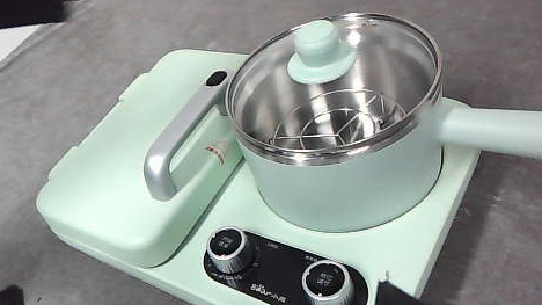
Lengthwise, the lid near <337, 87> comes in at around 154 mm.
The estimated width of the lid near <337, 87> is 99 mm.
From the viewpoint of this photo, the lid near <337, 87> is 390 mm away.
